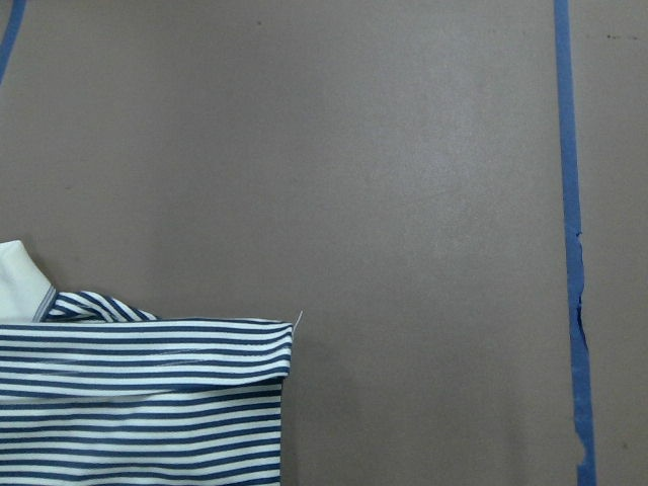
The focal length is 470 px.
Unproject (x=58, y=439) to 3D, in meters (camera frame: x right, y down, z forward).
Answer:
(-0.148, 0.110, 0.258)

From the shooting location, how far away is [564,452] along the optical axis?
0.256m

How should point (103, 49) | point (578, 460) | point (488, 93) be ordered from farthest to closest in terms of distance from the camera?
point (103, 49) > point (488, 93) > point (578, 460)

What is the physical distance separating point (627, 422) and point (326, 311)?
179 mm

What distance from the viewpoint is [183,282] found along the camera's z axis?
29.2 cm

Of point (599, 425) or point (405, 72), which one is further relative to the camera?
point (405, 72)

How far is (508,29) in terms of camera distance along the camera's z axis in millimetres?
333

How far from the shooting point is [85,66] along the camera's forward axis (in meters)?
0.338

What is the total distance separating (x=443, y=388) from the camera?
0.268 metres

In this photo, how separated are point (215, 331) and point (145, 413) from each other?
0.057 m

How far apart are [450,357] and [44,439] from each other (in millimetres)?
233

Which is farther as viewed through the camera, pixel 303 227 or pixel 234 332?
pixel 303 227

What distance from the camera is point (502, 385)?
0.876 ft

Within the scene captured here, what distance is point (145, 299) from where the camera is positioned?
290mm

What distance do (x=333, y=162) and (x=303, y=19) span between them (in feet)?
0.382

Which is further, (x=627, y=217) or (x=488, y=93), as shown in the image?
(x=488, y=93)

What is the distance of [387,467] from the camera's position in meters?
0.257

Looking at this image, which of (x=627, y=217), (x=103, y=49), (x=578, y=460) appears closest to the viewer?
(x=578, y=460)

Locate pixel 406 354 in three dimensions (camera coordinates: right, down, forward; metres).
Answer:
(0.048, 0.066, 0.274)

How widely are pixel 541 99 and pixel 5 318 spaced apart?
0.368 meters

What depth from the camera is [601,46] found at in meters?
0.326

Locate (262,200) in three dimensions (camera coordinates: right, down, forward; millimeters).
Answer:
(-41, -26, 304)

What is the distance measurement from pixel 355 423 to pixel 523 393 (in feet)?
0.318
